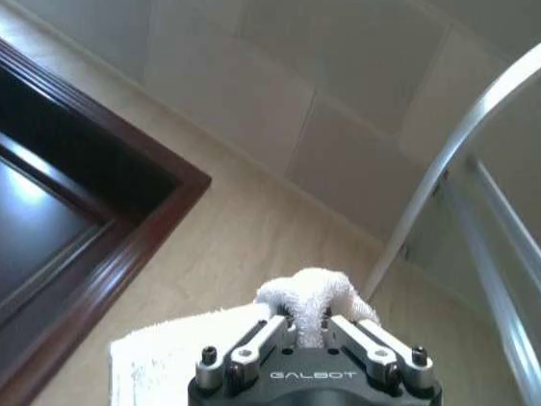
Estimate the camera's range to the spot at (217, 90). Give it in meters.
1.187

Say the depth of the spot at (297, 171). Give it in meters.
1.203

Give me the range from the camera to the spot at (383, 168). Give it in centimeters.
110.2

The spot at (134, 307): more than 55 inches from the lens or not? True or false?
False.

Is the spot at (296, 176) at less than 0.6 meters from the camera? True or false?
False.

